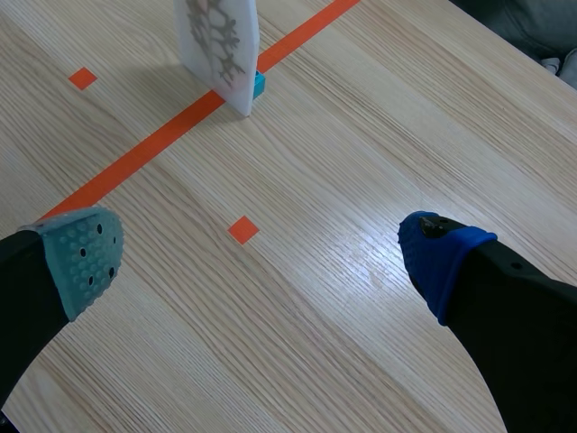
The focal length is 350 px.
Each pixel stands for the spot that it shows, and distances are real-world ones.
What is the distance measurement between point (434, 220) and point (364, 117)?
283 mm

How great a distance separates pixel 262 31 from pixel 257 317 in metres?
0.302

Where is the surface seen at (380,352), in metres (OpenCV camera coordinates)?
(0.070, 0.112, 0.286)

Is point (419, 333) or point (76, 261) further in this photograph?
point (419, 333)

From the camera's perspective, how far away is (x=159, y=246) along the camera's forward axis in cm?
29.3

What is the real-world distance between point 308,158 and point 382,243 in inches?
4.14

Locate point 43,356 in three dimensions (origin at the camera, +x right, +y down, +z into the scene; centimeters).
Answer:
(-18.4, 10.5, 25.6)

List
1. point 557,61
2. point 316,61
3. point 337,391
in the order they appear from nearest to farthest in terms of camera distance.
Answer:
point 337,391, point 316,61, point 557,61

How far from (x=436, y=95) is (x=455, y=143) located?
6.1cm

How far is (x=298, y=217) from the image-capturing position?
1.040 ft

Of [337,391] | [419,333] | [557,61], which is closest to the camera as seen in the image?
[337,391]

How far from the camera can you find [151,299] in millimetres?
278

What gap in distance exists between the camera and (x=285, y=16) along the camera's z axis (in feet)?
1.301

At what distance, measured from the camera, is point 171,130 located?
33.1cm

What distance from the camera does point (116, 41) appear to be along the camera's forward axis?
0.358 metres

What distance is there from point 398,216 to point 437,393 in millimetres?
151

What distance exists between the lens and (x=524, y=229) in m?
0.340

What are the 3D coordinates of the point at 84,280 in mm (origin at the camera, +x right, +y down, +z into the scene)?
(-55, 17, 92)

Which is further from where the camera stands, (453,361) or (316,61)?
(316,61)

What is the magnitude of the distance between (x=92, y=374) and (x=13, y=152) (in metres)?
0.203

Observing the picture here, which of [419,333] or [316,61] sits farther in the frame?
[316,61]

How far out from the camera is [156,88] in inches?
13.54

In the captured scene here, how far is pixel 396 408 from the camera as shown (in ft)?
0.896
